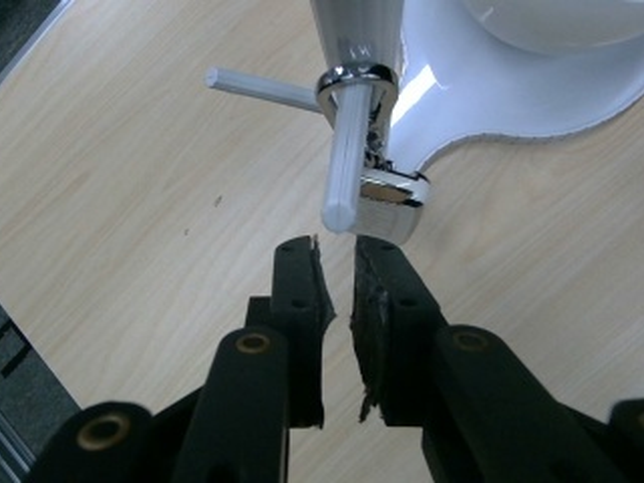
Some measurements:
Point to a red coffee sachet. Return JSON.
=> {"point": null}
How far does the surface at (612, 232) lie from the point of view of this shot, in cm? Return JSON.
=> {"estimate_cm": 28.5}
